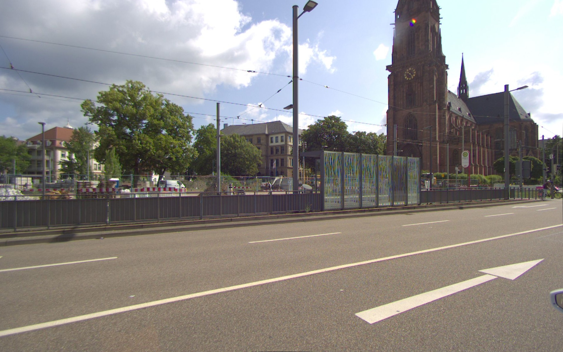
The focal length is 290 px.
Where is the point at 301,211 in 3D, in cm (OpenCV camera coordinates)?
(75, 138, 1243)

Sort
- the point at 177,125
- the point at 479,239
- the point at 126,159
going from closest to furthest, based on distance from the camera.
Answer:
the point at 479,239
the point at 126,159
the point at 177,125

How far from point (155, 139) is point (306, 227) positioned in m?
53.2

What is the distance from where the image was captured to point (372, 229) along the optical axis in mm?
8796

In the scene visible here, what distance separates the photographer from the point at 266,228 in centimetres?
925

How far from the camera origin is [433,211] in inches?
582

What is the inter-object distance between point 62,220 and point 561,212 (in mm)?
20022

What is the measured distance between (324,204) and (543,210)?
1141 centimetres

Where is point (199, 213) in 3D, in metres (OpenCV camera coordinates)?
(-3.00, 1.23, 10.30)

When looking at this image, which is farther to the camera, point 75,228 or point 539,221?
point 539,221

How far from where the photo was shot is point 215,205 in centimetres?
1058

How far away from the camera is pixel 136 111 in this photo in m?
52.8

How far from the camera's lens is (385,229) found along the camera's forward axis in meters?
8.80

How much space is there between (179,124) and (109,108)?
13.9 m

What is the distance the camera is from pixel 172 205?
32.3 ft

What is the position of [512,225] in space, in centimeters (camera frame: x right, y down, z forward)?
(752, 150, 950)

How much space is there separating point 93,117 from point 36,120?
4433 cm

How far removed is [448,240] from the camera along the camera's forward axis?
707cm

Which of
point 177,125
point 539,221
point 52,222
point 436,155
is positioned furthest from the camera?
point 436,155

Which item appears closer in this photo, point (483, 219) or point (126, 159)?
point (483, 219)

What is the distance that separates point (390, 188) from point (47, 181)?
63814 mm

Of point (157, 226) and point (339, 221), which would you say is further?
point (339, 221)

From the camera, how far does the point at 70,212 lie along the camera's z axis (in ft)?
27.4
